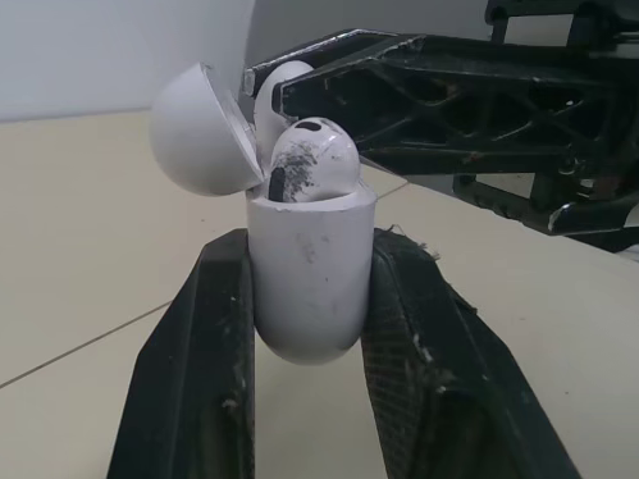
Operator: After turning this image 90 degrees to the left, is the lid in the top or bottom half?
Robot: bottom
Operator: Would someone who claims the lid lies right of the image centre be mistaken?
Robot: yes
